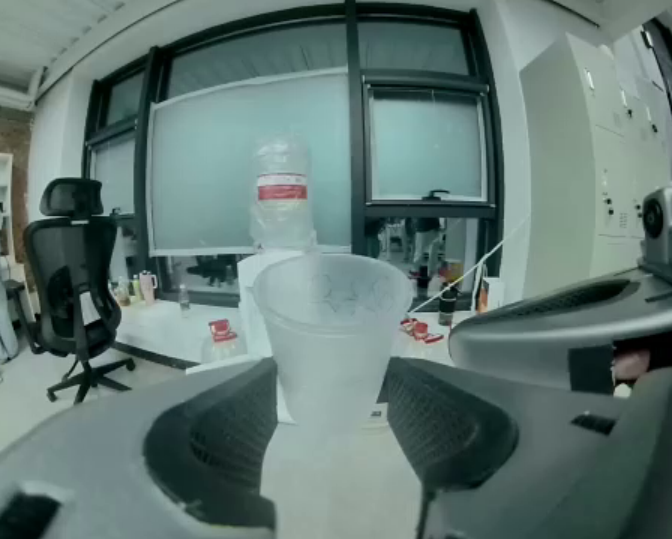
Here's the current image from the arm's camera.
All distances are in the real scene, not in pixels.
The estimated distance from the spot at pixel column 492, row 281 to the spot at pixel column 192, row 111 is 91.1 in.
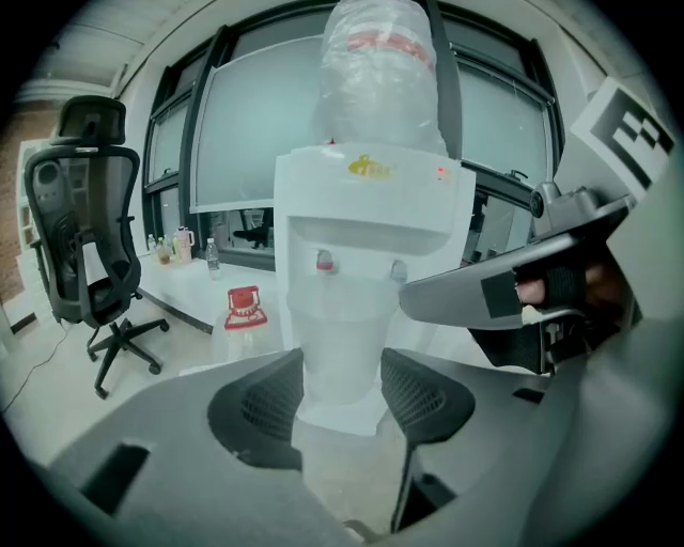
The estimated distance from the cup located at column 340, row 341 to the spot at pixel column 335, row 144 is 9.3 in.
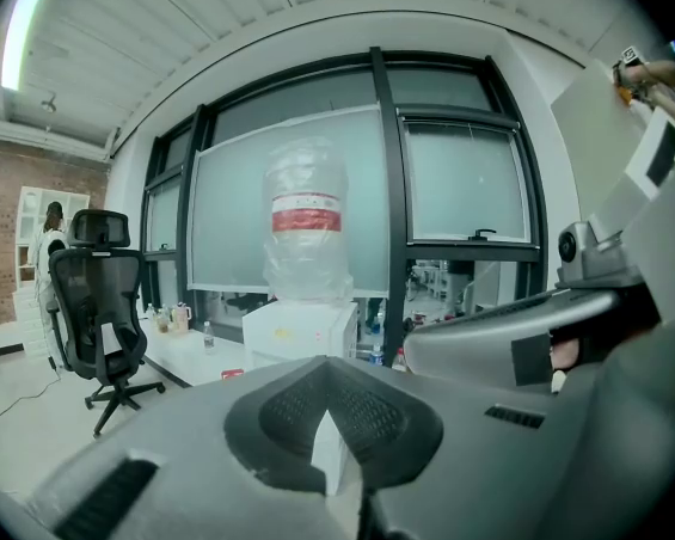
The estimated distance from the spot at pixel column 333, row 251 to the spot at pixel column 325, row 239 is 1.7 in.
